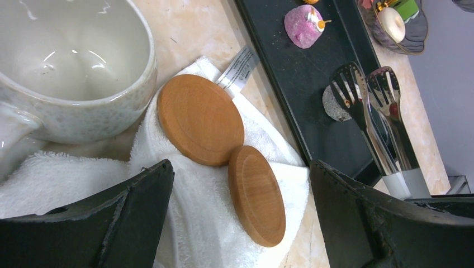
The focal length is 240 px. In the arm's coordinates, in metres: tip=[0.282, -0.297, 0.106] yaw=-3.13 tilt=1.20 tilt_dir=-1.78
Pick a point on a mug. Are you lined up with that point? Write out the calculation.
Mug: at (77, 56)
Where the gripper would land, going straight down: (210, 172)
Gap right in the image ≈ -0.104 m
Gap up in the image ≈ 0.087 m
Image right, in the arm's axes = (cos(yaw), sin(yaw)) = (cos(-3.13), sin(-3.13)) = (-1.000, -0.012)
Image up, in the arm's axes = (-sin(yaw), cos(yaw)) = (0.012, -1.000)
Move = gap right * image right + gap up * image up = -0.104 * (-1.000, -0.012) + 0.087 * (0.012, -1.000) = (0.105, -0.086) m
Target = tip + move = (0.282, -0.297) + (0.105, -0.086) = (0.387, -0.383) m
Distance to move = sqrt(0.105^2 + (-0.086)^2) = 0.136 m
Lined up (within 0.02 m)? 0.136 >= 0.02, so no
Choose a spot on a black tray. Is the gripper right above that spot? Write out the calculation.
Black tray: at (300, 68)
Where the gripper would land, going straight down: (210, 172)
Gap right in the image ≈ 0.143 m
Gap up in the image ≈ 0.156 m
Image right, in the arm's axes = (cos(yaw), sin(yaw)) = (cos(-3.13), sin(-3.13)) = (-1.000, -0.012)
Image up, in the arm's axes = (-sin(yaw), cos(yaw)) = (0.012, -1.000)
Move = gap right * image right + gap up * image up = 0.143 * (-1.000, -0.012) + 0.156 * (0.012, -1.000) = (-0.141, -0.158) m
Target = tip + move = (0.282, -0.297) + (-0.141, -0.158) = (0.141, -0.455) m
Distance to move = sqrt((-0.141)^2 + (-0.158)^2) = 0.212 m
Lined up (within 0.02 m)? 0.212 >= 0.02, so no
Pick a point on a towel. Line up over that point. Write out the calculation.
Towel: at (206, 241)
Where the gripper would land, going straight down: (210, 172)
Gap right in the image ≈ -0.015 m
Gap up in the image ≈ -0.045 m
Image right, in the arm's axes = (cos(yaw), sin(yaw)) = (cos(-3.13), sin(-3.13)) = (-1.000, -0.012)
Image up, in the arm's axes = (-sin(yaw), cos(yaw)) = (0.012, -1.000)
Move = gap right * image right + gap up * image up = -0.015 * (-1.000, -0.012) + (-0.045) * (0.012, -1.000) = (0.014, 0.045) m
Target = tip + move = (0.282, -0.297) + (0.014, 0.045) = (0.296, -0.252) m
Distance to move = sqrt(0.014^2 + 0.045^2) = 0.047 m
Lined up to begin with (within 0.02 m)? 0.047 >= 0.02, so no
